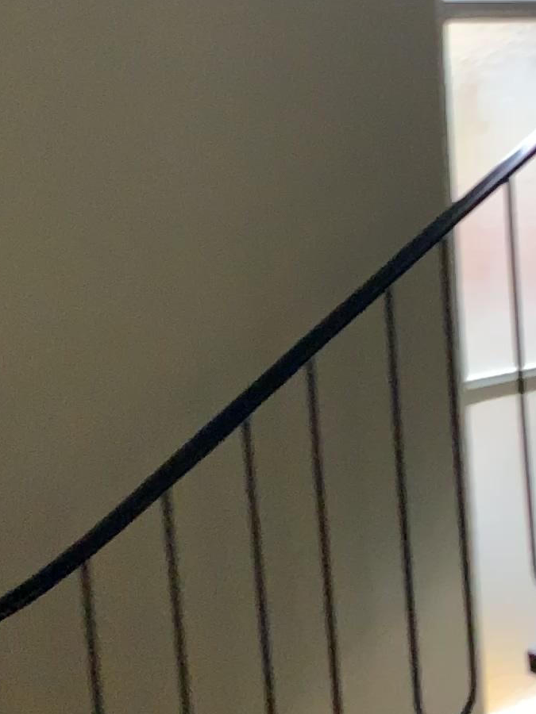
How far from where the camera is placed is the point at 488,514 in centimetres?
308

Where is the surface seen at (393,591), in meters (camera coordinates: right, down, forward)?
(0.25, 0.46, 2.51)

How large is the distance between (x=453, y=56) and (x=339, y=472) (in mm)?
1027

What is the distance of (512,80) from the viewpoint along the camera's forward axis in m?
2.90

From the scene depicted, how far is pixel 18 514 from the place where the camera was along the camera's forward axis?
2.09 metres

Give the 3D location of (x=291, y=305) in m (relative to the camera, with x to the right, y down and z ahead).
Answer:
(0.05, -0.10, 2.35)

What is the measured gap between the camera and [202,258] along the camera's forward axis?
2.23m

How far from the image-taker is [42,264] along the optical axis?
2.08 m

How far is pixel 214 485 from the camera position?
228 cm

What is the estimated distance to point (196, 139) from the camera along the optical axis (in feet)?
7.24

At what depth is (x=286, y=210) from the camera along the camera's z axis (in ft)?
7.60

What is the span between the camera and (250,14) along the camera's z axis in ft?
7.35

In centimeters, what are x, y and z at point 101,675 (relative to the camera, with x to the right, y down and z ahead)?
(-29, 55, 222)
